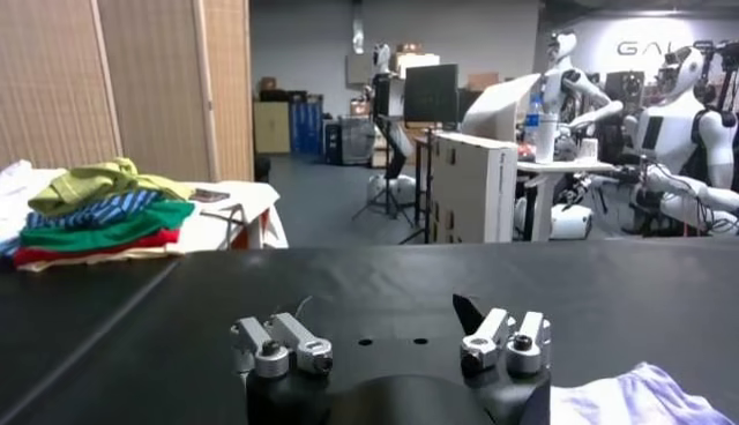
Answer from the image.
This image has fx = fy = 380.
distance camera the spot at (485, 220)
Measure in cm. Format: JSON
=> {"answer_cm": 139.7}
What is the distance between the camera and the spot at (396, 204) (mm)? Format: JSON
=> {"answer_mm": 3671}
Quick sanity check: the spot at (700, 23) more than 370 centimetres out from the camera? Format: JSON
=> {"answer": true}
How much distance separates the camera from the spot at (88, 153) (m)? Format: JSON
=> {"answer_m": 1.899}
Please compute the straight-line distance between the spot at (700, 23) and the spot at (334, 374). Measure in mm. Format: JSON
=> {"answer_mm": 7695}
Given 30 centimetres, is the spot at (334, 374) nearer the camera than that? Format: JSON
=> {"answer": true}
